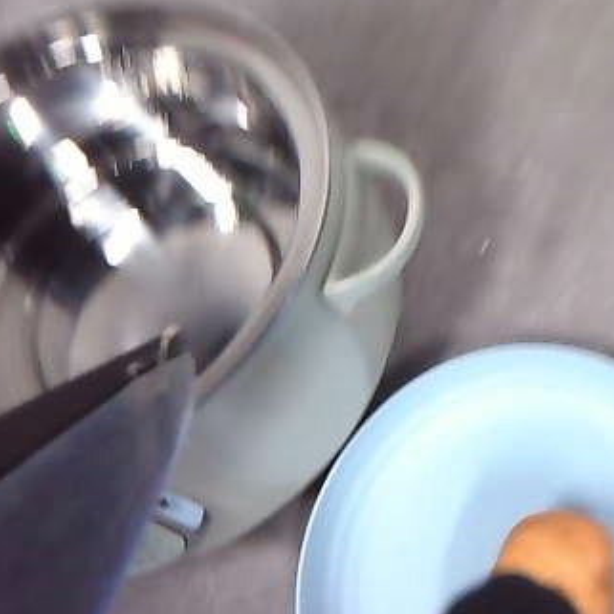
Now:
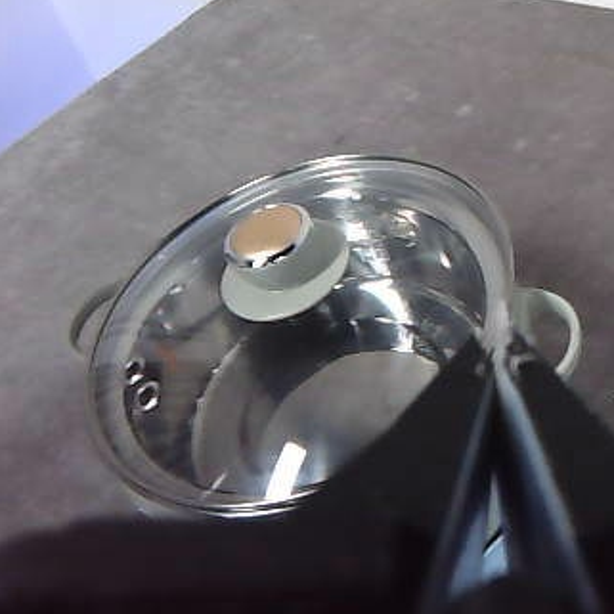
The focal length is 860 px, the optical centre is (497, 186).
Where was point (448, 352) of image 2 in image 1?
[271, 221]
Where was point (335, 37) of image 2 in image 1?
out of view
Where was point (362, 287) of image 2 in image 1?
[150, 165]
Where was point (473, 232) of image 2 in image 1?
[267, 84]
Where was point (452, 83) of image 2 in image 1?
out of view
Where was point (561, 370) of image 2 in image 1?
[393, 250]
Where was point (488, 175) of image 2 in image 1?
out of view
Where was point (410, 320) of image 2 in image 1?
[224, 189]
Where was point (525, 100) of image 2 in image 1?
out of view
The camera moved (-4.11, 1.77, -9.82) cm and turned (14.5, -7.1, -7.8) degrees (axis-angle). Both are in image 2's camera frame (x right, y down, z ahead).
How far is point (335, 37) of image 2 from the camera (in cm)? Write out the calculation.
Same point in image 1: out of view, so can't triangulate
Depth ≈ 94.3 cm
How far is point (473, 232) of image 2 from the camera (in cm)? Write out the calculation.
Same point in image 1: (267, 84)
Lens distortion: small
Corrected for the turn = (267, 84) rotated by (-14.5, 7.1, 7.8) degrees = (379, 280)
Shift in x = 379 - 473 = -94 px
Pixels from centre = 379 - 497 = -118 px
Depth = (focal length * move right - pixels from centre * move ahead) / shift = (860 * (-4.11) - (-118) * (-9.82)) / (-94) = (-3534.6 - 1158.76) / (-94) = -4693.36 / (-94) = 49.9 cm
